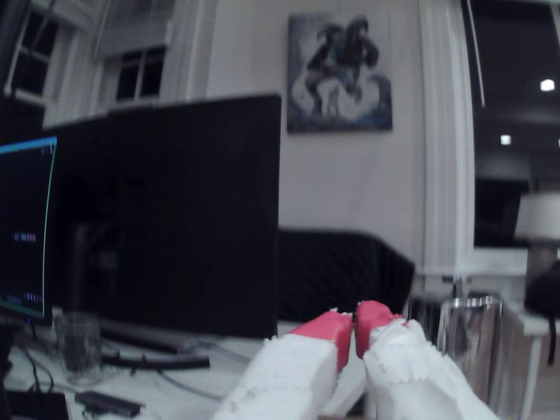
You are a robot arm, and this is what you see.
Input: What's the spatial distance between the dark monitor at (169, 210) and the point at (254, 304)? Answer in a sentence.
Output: Between the dark monitor at (169, 210) and the point at (254, 304), the distance is 0.19 m.
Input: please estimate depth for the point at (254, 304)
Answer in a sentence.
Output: The point at (254, 304) sits 0.66 m from the camera.
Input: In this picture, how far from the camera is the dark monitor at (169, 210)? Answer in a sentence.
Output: The image puts the dark monitor at (169, 210) at a depth of 0.70 m.
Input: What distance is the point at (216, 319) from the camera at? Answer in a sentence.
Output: The point at (216, 319) sits 0.67 m from the camera.
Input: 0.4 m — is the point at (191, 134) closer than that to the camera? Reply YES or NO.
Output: NO
